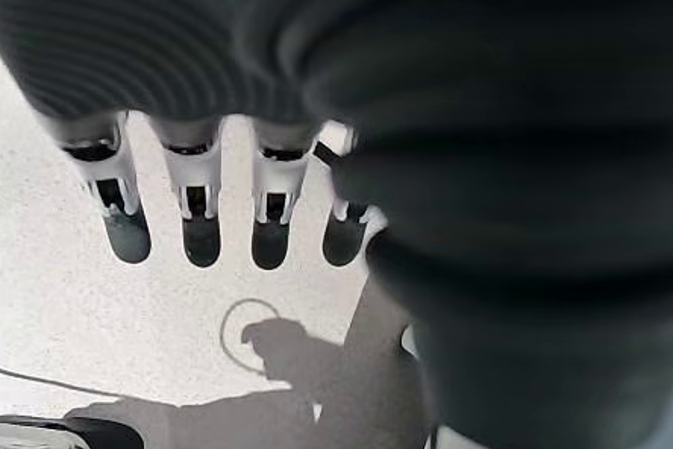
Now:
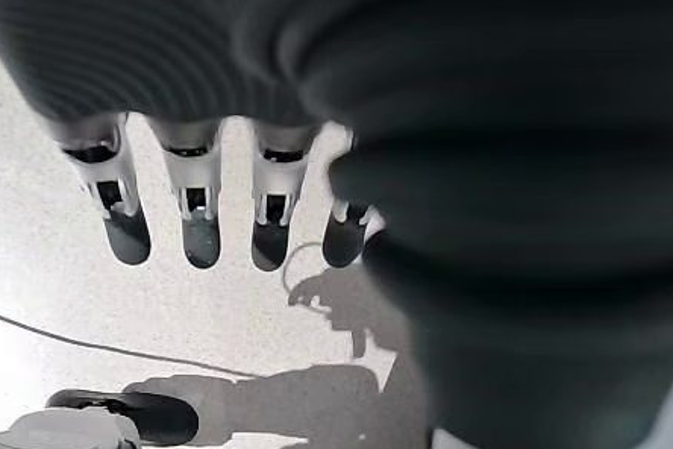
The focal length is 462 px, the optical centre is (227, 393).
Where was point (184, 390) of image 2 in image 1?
[128, 414]
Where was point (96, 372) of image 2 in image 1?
[34, 399]
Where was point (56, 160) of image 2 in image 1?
out of view
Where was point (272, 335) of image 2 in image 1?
[215, 360]
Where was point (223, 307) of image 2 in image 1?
[167, 332]
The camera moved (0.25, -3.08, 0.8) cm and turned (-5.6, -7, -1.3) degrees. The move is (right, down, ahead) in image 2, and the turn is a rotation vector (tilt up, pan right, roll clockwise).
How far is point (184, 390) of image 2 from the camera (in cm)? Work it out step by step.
Match in image 1: (128, 414)
Lens distortion: small
Without the rotation = (128, 414) rotated by (5.6, 7, 1.3) degrees = (186, 367)
Disparity in y = 367 − 390 = -23 px
Pixels from centre = 367 − 393 = -26 px
Depth = (focal length × move down − pixels from centre × move ahead) ÷ disparity = (462 × (-3.08) − (-26) × 0.8) ÷ (-23) = (-1422.96 − (-20.8)) ÷ (-23) = -1402.16 ÷ (-23) = 61.0 cm
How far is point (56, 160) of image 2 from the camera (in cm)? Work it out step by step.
Match in image 1: out of view, so can't triangulate
Depth by eye ≈ 54.5 cm
